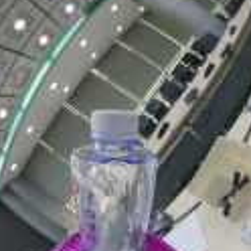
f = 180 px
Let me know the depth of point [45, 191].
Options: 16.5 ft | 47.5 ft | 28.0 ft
16.5 ft
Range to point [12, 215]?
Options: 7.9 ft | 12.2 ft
12.2 ft
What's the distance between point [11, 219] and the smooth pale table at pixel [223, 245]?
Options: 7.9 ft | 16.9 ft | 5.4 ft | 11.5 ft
16.9 ft
